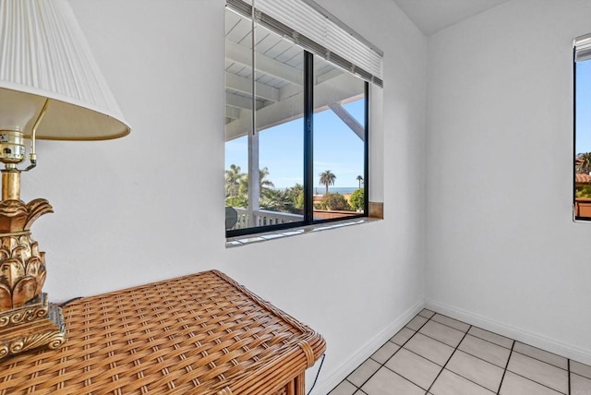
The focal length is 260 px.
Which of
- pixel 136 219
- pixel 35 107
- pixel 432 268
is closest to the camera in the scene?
pixel 35 107

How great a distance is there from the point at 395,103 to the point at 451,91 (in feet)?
2.14

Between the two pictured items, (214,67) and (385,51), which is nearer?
(214,67)

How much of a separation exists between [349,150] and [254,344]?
1676 mm

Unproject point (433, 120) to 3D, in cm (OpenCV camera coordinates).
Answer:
(125, -70, 236)

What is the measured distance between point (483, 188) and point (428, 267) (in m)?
0.84

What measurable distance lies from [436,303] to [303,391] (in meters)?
2.35

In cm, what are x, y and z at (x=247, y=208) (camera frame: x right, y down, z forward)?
(-26, 6, 143)

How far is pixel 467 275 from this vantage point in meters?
2.22

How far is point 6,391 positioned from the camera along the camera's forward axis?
15.1 inches

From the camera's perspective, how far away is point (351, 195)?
6.56 ft

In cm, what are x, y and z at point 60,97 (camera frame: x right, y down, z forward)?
(-33, -14, 36)

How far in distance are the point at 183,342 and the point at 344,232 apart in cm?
117

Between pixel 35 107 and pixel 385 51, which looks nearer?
pixel 35 107

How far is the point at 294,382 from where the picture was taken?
50 centimetres

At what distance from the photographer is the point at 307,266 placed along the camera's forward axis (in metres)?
1.35

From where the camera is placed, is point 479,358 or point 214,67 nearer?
point 214,67

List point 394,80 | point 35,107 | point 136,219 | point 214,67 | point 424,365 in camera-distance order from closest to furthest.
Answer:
1. point 35,107
2. point 136,219
3. point 214,67
4. point 424,365
5. point 394,80

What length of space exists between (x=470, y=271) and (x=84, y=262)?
101 inches

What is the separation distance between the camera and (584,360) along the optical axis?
5.60ft

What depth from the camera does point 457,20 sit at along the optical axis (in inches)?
85.7

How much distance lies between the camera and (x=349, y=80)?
200cm

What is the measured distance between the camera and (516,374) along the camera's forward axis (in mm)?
1602
